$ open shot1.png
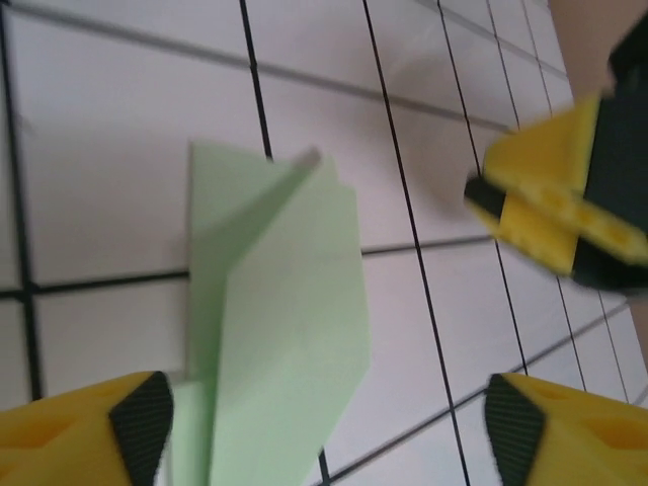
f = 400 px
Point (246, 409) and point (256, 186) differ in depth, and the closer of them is point (246, 409).
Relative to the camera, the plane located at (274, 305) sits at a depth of 7 inches.
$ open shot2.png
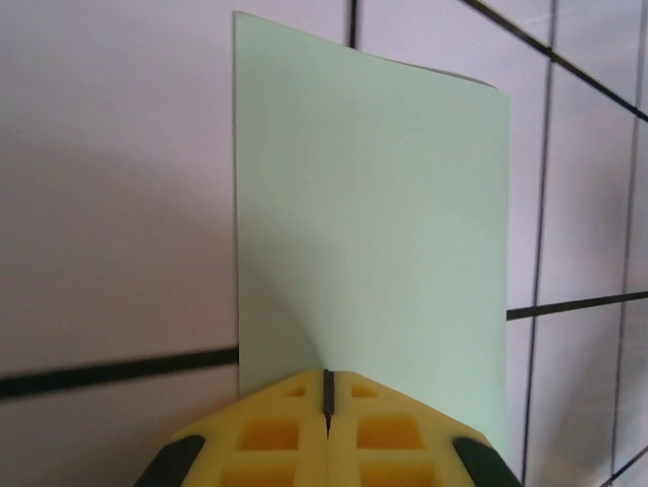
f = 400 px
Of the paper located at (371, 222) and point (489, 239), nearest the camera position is the paper located at (371, 222).
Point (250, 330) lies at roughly 3 inches from the camera.
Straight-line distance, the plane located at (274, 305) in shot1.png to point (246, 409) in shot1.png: 2 inches.
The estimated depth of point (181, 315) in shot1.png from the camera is 6 inches.
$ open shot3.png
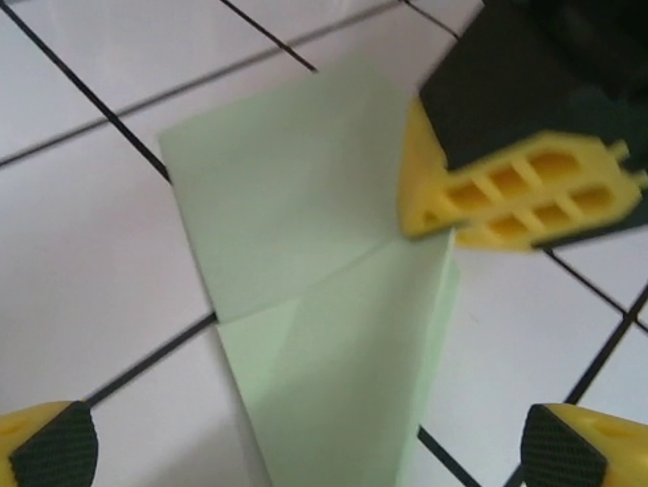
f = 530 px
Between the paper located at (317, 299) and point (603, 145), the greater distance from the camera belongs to the paper located at (317, 299).
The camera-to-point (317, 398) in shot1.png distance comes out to 7 inches.
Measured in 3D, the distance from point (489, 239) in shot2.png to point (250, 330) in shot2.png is 4 inches.
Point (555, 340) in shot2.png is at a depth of 7 inches.
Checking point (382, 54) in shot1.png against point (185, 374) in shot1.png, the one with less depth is point (185, 374) in shot1.png.
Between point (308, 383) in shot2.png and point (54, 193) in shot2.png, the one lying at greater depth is point (308, 383) in shot2.png.
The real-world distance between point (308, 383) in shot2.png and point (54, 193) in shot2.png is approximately 2 inches.
